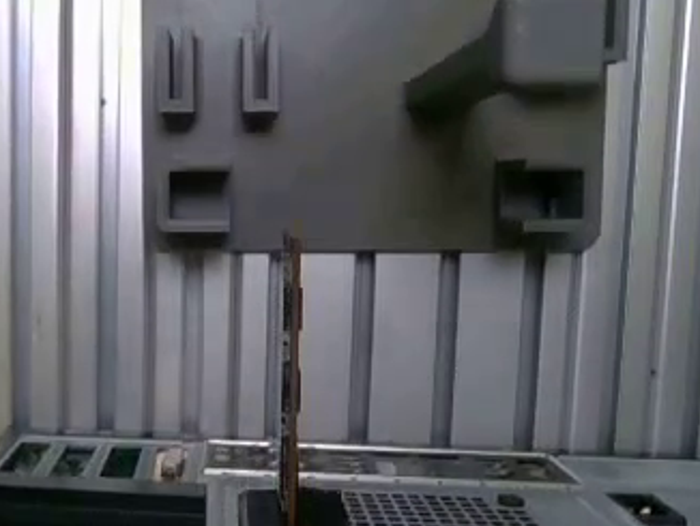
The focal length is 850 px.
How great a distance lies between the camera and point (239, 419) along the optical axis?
388 millimetres

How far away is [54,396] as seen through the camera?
1.225ft

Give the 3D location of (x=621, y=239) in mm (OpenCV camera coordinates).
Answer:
(122, -10, 410)

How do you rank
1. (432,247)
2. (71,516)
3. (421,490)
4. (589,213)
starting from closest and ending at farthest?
(71,516), (421,490), (589,213), (432,247)

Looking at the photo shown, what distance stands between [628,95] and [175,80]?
20.5 cm

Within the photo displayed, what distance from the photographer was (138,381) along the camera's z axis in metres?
0.379

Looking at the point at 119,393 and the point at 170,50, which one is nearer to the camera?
the point at 170,50

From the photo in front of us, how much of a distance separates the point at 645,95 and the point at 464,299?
0.121 metres

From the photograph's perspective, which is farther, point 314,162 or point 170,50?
point 314,162

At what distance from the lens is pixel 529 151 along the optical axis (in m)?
0.394

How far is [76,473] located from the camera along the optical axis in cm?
31.4

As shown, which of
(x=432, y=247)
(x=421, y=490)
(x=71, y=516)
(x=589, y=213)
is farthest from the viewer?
(x=432, y=247)

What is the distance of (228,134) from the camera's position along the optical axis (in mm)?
373

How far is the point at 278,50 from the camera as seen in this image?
1.220 ft

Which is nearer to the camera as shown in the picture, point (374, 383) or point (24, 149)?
point (24, 149)

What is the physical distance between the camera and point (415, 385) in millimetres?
398

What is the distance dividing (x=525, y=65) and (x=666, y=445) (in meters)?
0.240

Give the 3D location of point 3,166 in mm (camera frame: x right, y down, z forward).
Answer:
(-155, -44, 364)

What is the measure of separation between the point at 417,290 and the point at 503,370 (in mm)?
55

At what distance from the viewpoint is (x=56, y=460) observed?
0.332 meters

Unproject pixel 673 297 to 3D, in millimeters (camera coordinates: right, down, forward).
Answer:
(146, 16, 414)

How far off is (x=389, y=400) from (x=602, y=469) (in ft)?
0.332

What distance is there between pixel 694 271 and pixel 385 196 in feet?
0.485
